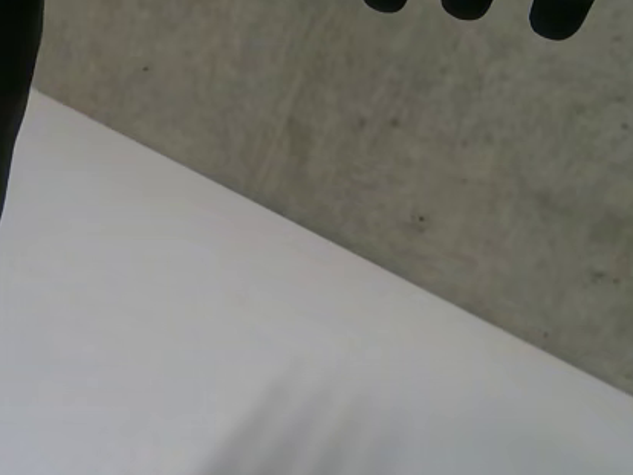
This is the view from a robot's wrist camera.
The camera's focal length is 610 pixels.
What's the camera depth reading for pixel 493,67? Measure in inches. Spell it out.
Answer:
twenty-six inches
is the camera less than 20 inches away from pixel 315,51
Write 1 for yes and 0 for no.
Answer:
0
how far is pixel 581,371 from pixel 315,51 in real life
Measure in inches. Spell it out.
Answer:
nineteen inches
Tell me if pixel 204,352 is farther away than pixel 581,371. Write 1 for yes and 0 for no.
Answer:
0
Depth estimate for pixel 584,342, please. Measure in inches. Spell it out.
Answer:
twenty-eight inches
the camera and pixel 389,248 more than 17 inches apart? Write 1 for yes and 0 for no.
Answer:
1
What's the camera's distance to pixel 600,180? Measure in inches. Spell it out.
Answer:
twenty-six inches
